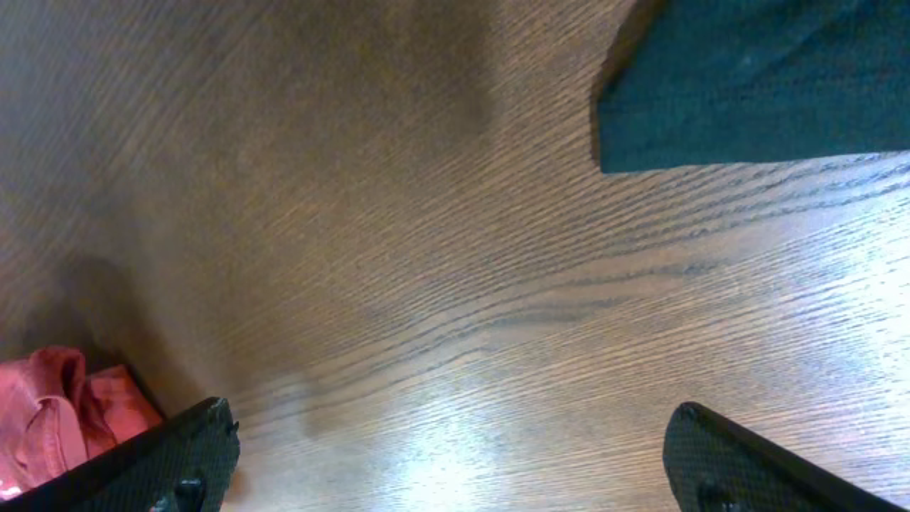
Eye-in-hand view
Input: From where this photo was taken, how far away is the pink-red cloth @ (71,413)? [inches] Round it. Answer in JSON.
Output: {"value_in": 12}
Input: Does reaching the pink-red cloth mean moving the hand left or right? Answer in JSON.
Output: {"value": "left"}
